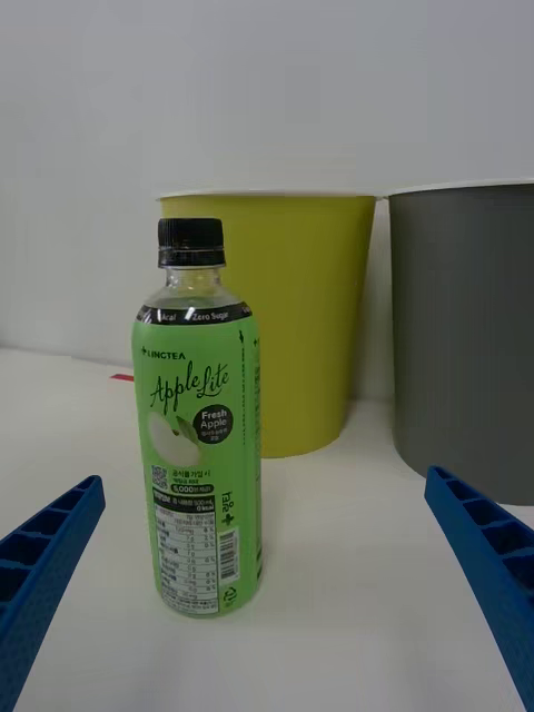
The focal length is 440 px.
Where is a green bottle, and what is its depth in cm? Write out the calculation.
Location: (201, 422)
Edge pixels: (139, 417), (258, 416)
Apparent size = sqrt((258 - 139)^2 + (417 - 416)^2) = 119 px
Physical size: about 5.8 cm
Depth = focal length * physical size / apparent size = 440 * 5.8 / 119 = 21.4 cm
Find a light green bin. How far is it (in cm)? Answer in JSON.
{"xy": [296, 312], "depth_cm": 35.0}
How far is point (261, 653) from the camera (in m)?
0.216
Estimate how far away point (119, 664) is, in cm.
21.1
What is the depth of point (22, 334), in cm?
72.9
